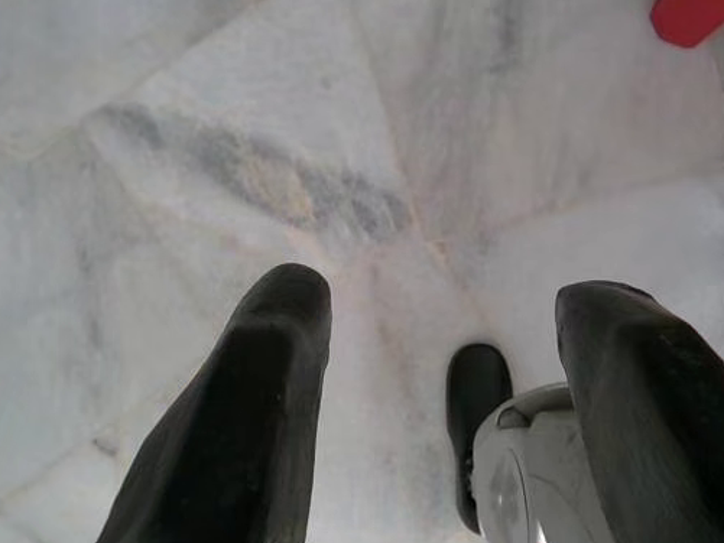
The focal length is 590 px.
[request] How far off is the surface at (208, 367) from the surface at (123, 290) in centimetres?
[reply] About 65.9 cm
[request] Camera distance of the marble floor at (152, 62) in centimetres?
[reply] About 69.8 cm
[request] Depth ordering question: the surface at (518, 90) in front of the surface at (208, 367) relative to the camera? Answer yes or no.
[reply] No
